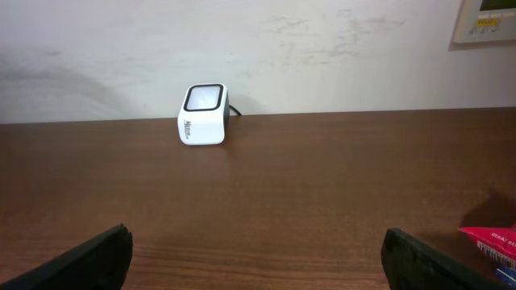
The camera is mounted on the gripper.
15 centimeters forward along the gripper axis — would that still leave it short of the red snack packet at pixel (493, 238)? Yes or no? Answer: No
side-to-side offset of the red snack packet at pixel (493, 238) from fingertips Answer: It comes to 206 millimeters to the right.
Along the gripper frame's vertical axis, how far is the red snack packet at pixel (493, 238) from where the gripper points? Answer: Go 97 millimeters down.
